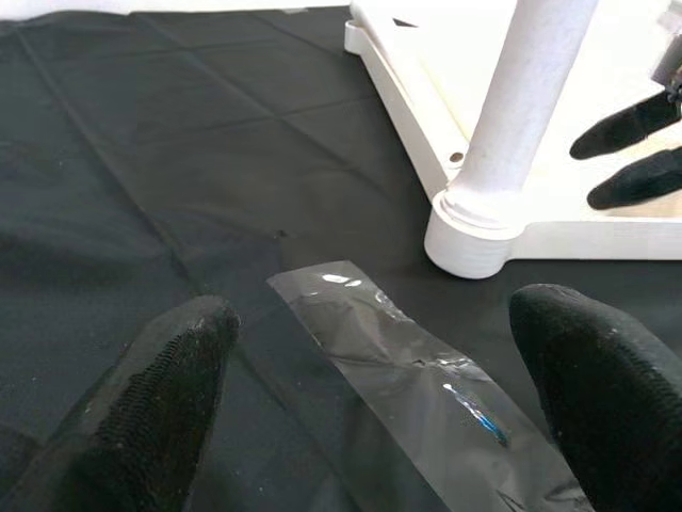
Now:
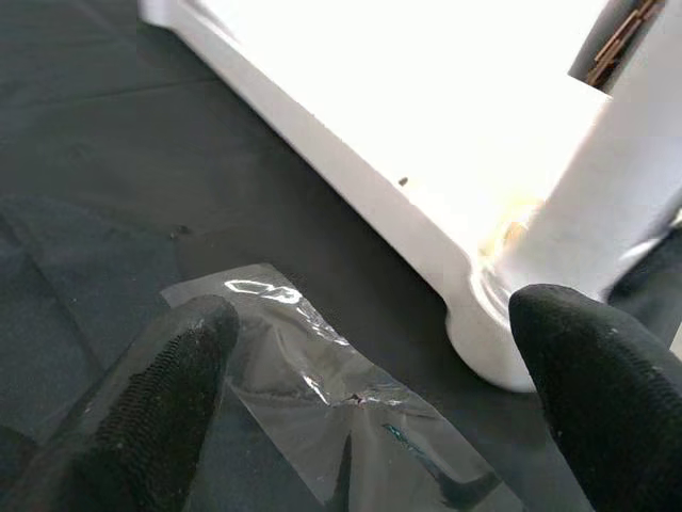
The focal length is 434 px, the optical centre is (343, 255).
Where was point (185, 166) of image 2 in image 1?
[280, 184]
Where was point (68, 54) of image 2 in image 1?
[185, 97]
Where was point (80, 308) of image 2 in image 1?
[211, 291]
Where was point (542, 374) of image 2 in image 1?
on the gripper
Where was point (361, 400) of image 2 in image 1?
[425, 364]
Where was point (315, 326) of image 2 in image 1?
[387, 310]
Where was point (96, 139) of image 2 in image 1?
[211, 164]
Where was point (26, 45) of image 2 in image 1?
[155, 93]
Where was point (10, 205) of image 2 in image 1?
[156, 216]
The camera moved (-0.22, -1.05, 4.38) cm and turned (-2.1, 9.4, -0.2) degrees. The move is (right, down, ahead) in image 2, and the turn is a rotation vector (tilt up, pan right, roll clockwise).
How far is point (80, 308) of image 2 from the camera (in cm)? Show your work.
In image 1: (211, 291)
Lens distortion: small
With the camera's turn undone = (211, 291) rotated by (2.1, -9.4, 0.2) degrees = (129, 276)
Parallax in x = 129 - 80 = 49 px
Pixels from centre = 129 - 343 = -214 px
Depth = (focal length × move right - pixels from centre × move ahead) / parallax = (434 × (-0.22) - (-214) × 4.38) / 49 = (-95.48 - (-937.32)) / 49 = 841.84 / 49 = 17.2 cm
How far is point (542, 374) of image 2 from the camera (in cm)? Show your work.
In image 1: it moves with the camera, so can't triangulate
Depth by eye ≈ 8.8 cm
